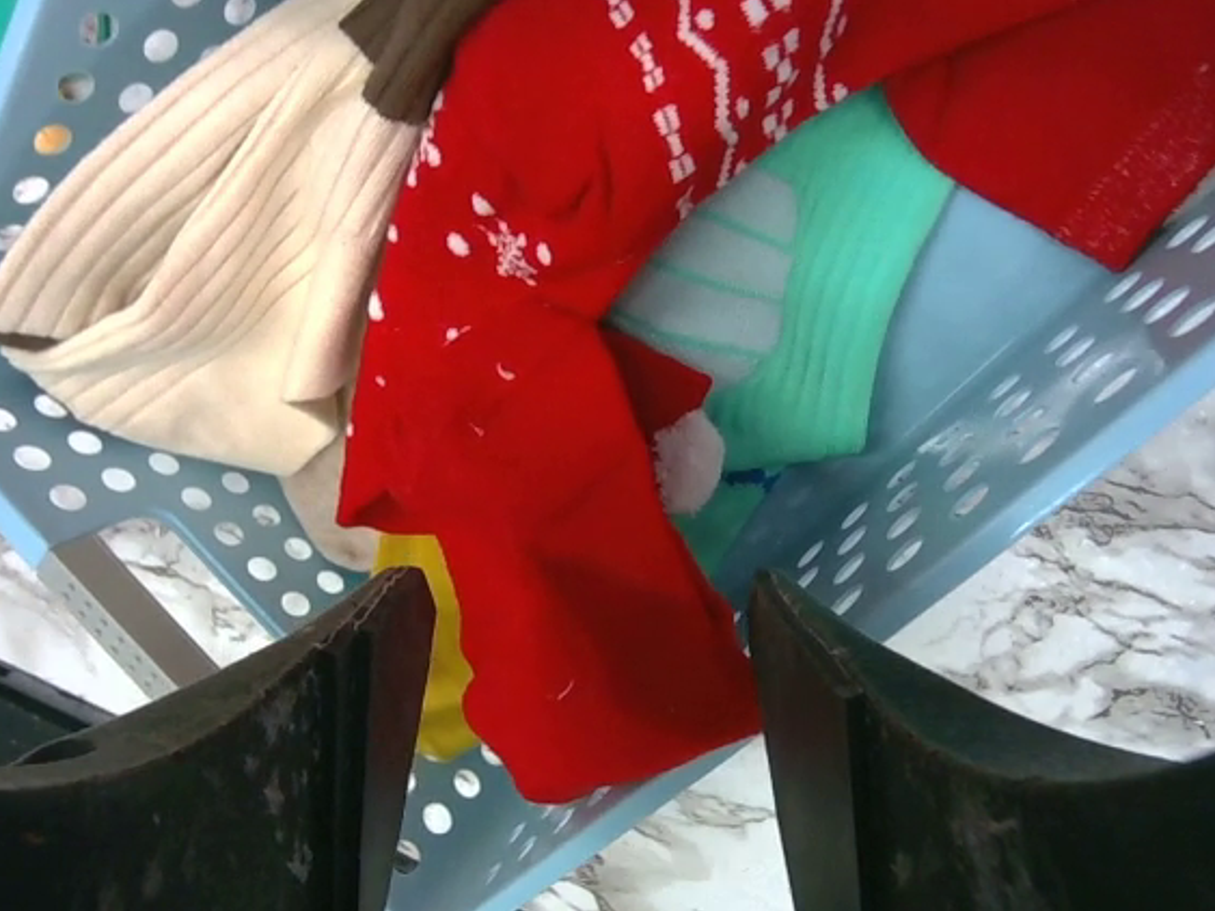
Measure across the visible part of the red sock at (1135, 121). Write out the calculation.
Physical size ≈ 4.4 cm
Opposite edges: (1084, 4), (1173, 208)
Apparent size = √((1173 - 1084)² + (208 - 4)²) = 223 px
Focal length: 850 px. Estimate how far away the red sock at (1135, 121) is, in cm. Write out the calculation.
Distance from the camera = focal length × physical size / apparent size = 850 × 4.4 / 223 = 16.8 cm
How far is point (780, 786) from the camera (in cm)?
11.6
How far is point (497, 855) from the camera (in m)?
0.215
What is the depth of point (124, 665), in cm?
21.6
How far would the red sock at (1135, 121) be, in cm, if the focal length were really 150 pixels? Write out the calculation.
Distance from the camera = focal length × physical size / apparent size = 150 × 4.4 / 223 = 3.0 cm
